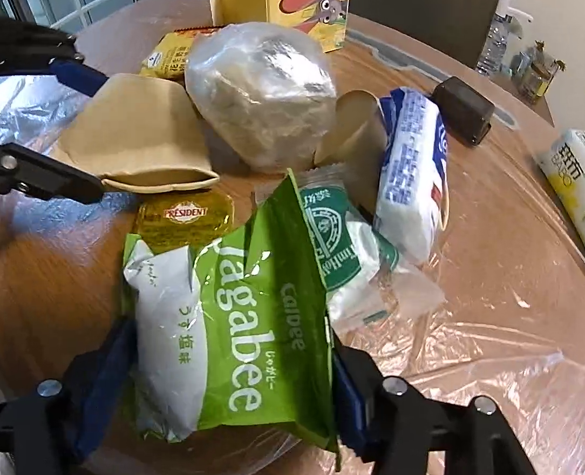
[INFO] pixel (107, 142) depth (inches): 5.8
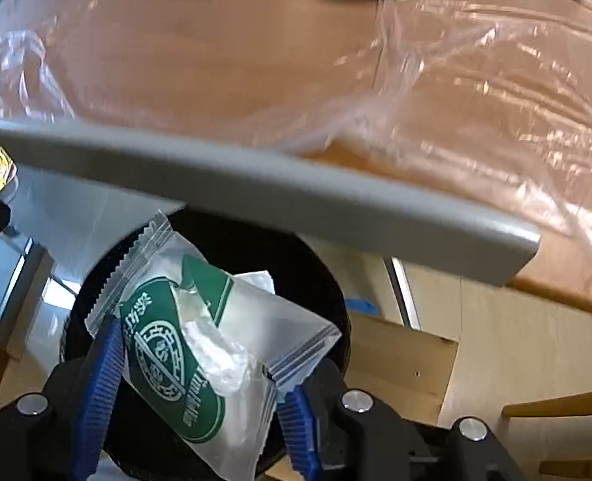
[INFO] pixel (248, 254) depth (inches): 13.9
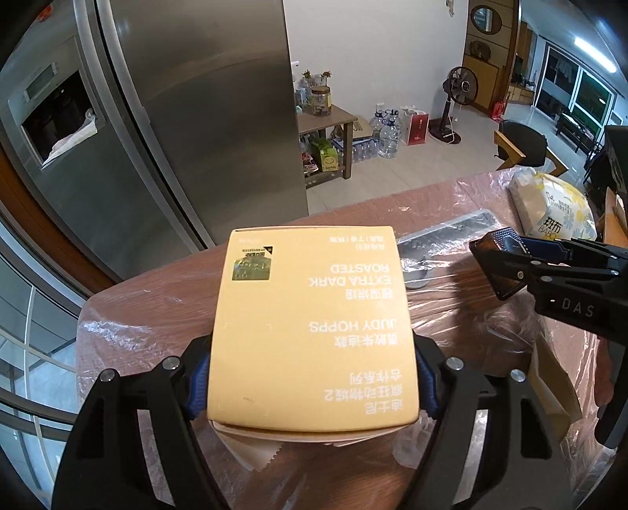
[INFO] pixel (340, 366) depth (inches): 2.9
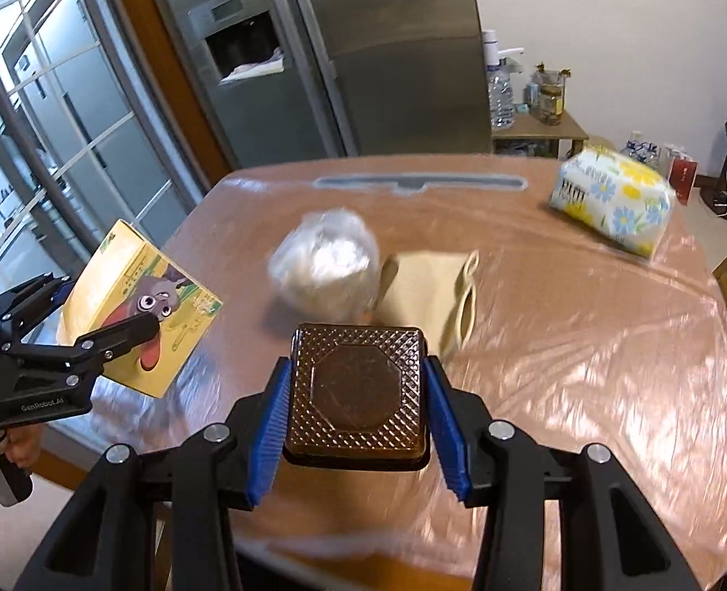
[INFO] pixel (422, 188) depth (inches): 14.6
